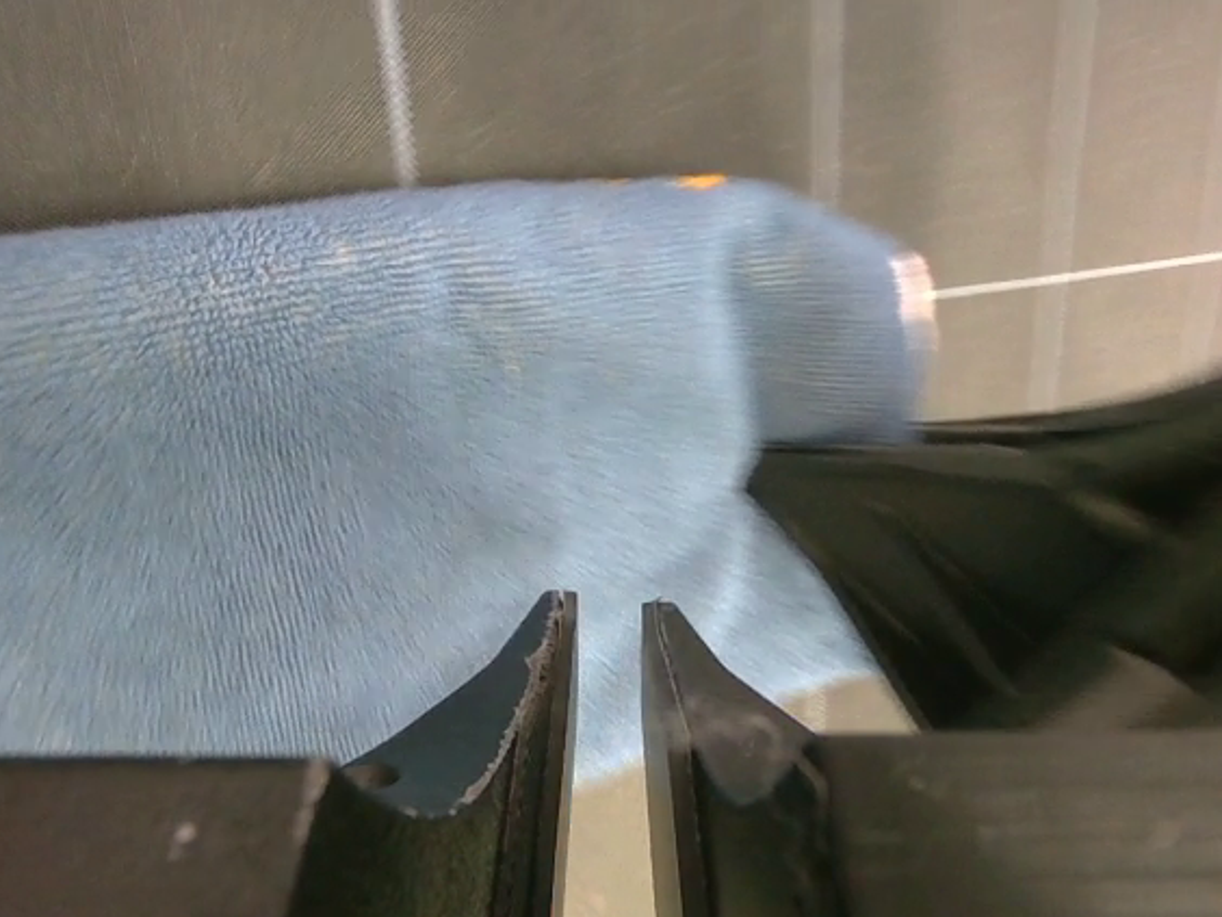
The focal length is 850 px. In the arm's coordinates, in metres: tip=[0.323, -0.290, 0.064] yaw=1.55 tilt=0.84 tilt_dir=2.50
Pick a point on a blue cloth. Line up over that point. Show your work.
Blue cloth: pixel (269, 462)
Going straight down, the gripper lands at: (516, 568)
Error right in the image: about -0.047 m
Error up in the image: about 0.027 m
Image right, in the arm's axes = (cos(yaw), sin(yaw)) = (cos(1.55), sin(1.55)) = (0.021, 1.000)
Image up, in the arm's axes = (-sin(yaw), cos(yaw)) = (-1.000, 0.021)
Move = error right * image right + error up * image up = -0.047 * (0.021, 1.000) + 0.027 * (-1.000, 0.021) = (-0.028, -0.046) m
New position = tip + move = (0.323, -0.290) + (-0.028, -0.046) = (0.295, -0.336) m
Distance to move = sqrt((-0.028)^2 + (-0.046)^2) = 0.054 m
Lined up to begin with (within 0.02 m)? 0.054 >= 0.02, so no
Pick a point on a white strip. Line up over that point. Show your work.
White strip: pixel (386, 18)
Going straight down, the gripper lands at: (516, 568)
Error right in the image: about -0.017 m
Error up in the image: about 0.106 m
Image right, in the arm's axes = (cos(yaw), sin(yaw)) = (cos(1.55), sin(1.55)) = (0.021, 1.000)
Image up, in the arm's axes = (-sin(yaw), cos(yaw)) = (-1.000, 0.021)
Move = error right * image right + error up * image up = -0.017 * (0.021, 1.000) + 0.106 * (-1.000, 0.021) = (-0.106, -0.015) m
New position = tip + move = (0.323, -0.290) + (-0.106, -0.015) = (0.217, -0.305) m
Distance to move = sqrt((-0.106)^2 + (-0.015)^2) = 0.107 m
Lined up to begin with (within 0.02 m)? 0.107 >= 0.02, so no
